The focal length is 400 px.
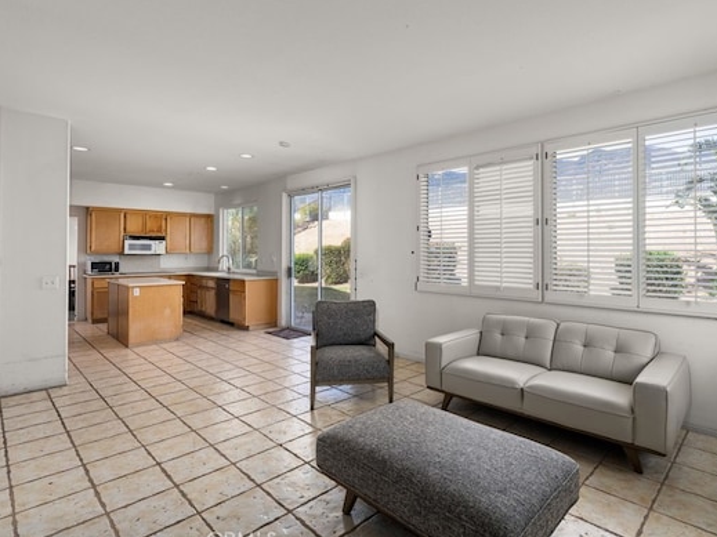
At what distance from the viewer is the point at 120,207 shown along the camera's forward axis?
794cm

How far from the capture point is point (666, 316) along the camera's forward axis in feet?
9.58

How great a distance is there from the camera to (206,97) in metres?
3.42

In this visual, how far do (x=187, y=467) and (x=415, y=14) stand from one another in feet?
9.78

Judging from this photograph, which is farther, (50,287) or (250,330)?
(250,330)

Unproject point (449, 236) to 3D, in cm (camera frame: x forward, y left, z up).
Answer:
(442, -104, 36)

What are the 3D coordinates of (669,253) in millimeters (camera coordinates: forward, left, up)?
(2877, -2376, 118)

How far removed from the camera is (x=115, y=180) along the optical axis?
24.6 ft

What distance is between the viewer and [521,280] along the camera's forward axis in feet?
12.4

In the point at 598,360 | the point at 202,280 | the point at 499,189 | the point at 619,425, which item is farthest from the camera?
the point at 202,280

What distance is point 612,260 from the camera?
317cm

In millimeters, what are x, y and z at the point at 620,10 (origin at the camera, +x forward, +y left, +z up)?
(2025, -1425, 1401)

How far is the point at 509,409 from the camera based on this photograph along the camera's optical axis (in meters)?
2.88

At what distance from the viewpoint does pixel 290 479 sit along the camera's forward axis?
7.80ft

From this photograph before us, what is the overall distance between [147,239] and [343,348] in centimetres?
616

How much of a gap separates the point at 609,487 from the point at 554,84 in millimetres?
2785

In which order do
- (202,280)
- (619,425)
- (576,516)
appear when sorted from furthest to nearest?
(202,280) > (619,425) > (576,516)

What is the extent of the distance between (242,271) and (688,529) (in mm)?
7730

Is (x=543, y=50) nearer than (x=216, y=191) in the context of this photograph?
Yes

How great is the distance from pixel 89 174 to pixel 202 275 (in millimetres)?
2535

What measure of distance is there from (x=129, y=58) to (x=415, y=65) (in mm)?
1937

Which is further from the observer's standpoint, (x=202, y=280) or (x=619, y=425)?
(x=202, y=280)

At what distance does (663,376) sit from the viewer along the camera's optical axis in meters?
2.35
